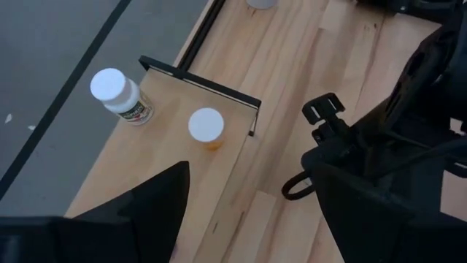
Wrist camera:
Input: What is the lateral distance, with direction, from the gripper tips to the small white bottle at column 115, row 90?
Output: Left by 15.6 cm
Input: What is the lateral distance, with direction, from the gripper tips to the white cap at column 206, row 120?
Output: Left by 4.6 cm
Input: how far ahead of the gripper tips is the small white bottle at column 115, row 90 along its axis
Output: 18.9 cm
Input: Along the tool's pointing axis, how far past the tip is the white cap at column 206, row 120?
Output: 18.9 cm
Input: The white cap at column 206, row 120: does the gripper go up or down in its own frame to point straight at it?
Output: Down
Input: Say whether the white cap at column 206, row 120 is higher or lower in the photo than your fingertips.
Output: Higher
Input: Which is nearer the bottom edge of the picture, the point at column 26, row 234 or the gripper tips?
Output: The point at column 26, row 234
